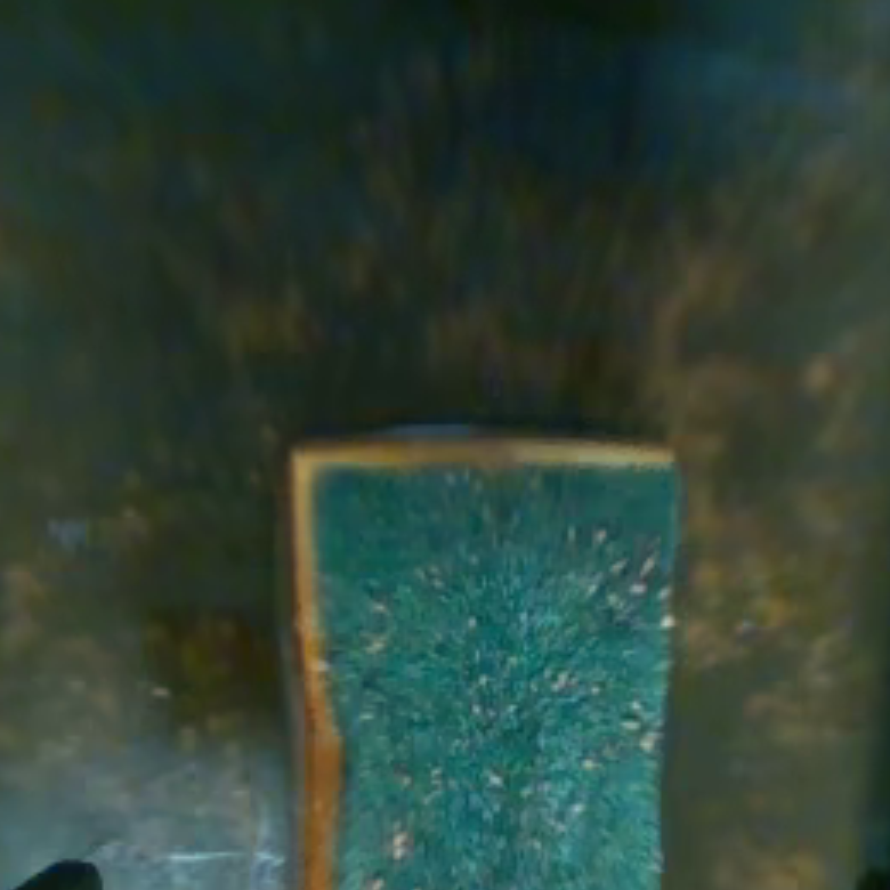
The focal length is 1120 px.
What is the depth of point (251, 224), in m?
0.172
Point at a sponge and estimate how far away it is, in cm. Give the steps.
Pixel: (494, 754)
Endpoints: (297, 755), (663, 758)
Apparent span = sqrt((663 - 297)^2 + (758 - 755)^2) = 366 px
Actual span ≈ 5.1 cm
Depth = focal length * actual span / apparent span = 1120 * 5.1 / 366 = 15.6 cm
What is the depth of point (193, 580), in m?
0.173
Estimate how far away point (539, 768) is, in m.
0.152
